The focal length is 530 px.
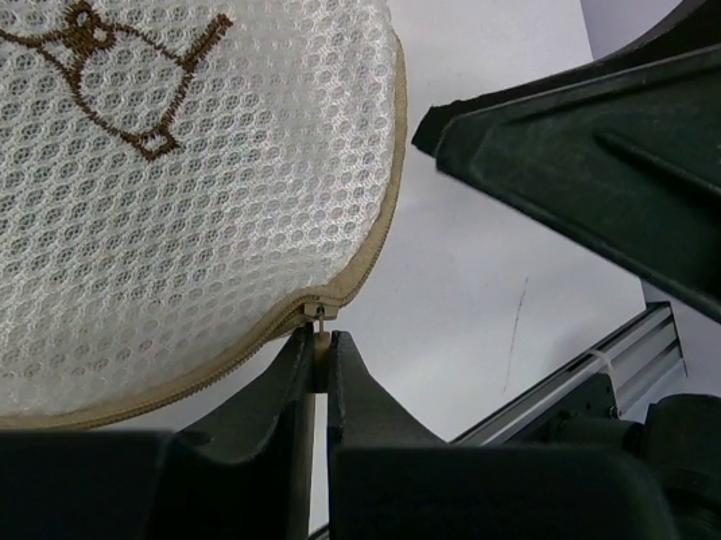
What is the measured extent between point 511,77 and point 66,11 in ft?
1.38

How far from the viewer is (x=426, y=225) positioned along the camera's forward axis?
14.59 inches

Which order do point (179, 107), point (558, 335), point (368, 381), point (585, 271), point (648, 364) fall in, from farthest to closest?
point (648, 364)
point (585, 271)
point (558, 335)
point (179, 107)
point (368, 381)

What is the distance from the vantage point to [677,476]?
12.67 inches

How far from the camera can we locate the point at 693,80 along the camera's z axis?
0.11 m

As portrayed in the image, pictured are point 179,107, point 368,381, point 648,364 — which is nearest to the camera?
point 368,381

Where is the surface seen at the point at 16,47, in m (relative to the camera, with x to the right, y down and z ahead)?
(-0.071, -0.046, 0.106)

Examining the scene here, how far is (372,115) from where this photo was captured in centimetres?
14.6

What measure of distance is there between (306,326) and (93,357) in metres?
0.05

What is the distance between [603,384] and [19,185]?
0.49 metres

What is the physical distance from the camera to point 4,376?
10.9 centimetres

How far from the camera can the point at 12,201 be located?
10.9 cm

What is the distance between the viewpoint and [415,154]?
369 mm

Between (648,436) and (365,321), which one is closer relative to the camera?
(365,321)

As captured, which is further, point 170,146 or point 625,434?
point 625,434

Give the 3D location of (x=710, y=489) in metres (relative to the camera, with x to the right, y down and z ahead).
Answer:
(0.206, 0.129, 0.310)

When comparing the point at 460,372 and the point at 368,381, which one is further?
the point at 460,372

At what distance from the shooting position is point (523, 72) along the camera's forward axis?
478 mm

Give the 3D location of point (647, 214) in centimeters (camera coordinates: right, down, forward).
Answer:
(6.5, -1.3, 12.1)

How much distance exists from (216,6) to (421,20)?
306 millimetres

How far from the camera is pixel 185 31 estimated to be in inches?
4.75

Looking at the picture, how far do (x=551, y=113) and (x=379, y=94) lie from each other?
49 mm

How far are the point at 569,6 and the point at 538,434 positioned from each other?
43.4 cm
